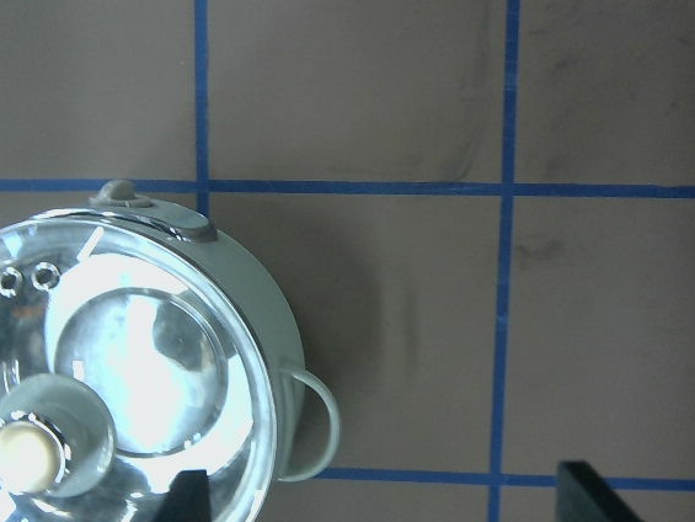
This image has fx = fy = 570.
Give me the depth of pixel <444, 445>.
18.7 inches
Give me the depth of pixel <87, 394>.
12.4 inches
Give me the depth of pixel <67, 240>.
13.4 inches
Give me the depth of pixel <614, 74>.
17.2 inches
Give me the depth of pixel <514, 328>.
18.2 inches
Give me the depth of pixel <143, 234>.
13.1 inches
